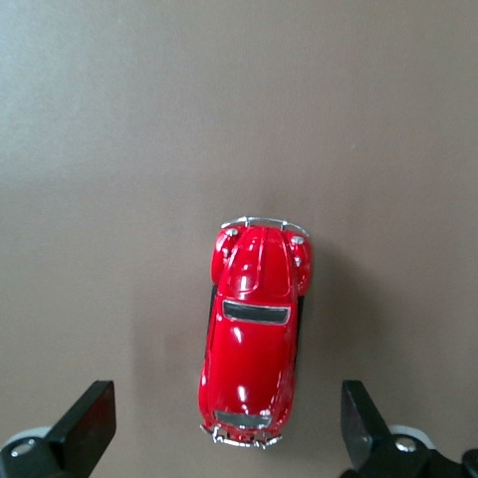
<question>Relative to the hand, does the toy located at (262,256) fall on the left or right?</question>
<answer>right</answer>
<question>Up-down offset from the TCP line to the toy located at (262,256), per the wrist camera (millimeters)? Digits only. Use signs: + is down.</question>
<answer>-58</answer>
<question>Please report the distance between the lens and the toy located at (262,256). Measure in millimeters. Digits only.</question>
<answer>151</answer>
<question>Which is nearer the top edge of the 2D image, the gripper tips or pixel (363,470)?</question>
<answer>the gripper tips</answer>
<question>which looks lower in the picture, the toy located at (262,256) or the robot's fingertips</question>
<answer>the robot's fingertips</answer>
